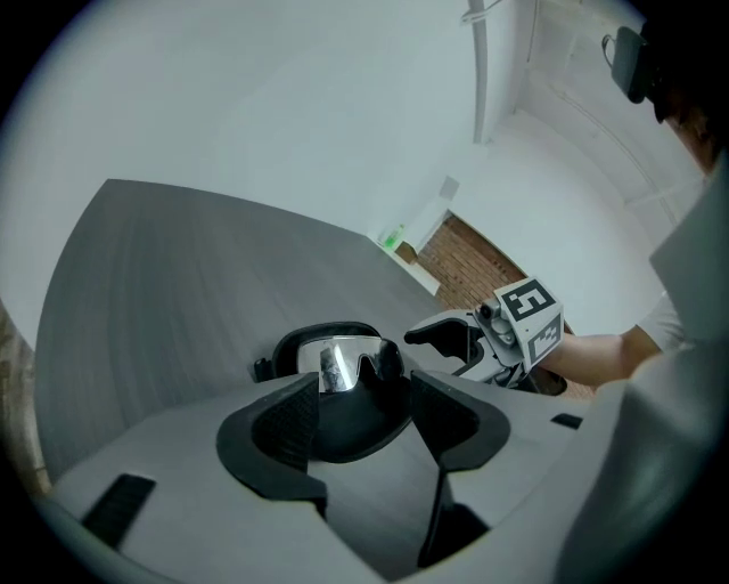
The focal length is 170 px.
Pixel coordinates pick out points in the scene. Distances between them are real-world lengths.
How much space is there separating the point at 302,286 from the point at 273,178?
409 mm

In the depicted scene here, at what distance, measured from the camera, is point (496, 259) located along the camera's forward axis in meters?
1.533

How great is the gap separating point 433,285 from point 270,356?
4.616 ft

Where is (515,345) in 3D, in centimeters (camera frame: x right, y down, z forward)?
(16.5, 6.0, 14.6)

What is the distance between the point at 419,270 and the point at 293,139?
1.337 m

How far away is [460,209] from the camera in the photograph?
1.515 metres

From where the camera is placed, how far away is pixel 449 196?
4.827 ft

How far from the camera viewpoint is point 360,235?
101.4 cm

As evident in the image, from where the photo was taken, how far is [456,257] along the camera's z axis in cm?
173.7

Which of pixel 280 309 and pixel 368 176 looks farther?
pixel 368 176

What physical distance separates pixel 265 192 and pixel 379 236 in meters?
0.930

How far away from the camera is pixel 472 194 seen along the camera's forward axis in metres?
1.429

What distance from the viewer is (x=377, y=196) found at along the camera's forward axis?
2.932 feet

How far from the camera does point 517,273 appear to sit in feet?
4.705

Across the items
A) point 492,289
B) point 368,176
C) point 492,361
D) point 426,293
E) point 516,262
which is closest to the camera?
point 492,361

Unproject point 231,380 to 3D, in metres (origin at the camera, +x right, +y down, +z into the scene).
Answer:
(-0.112, 0.078, 0.115)

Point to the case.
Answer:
[343, 428]

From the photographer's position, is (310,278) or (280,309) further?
(310,278)
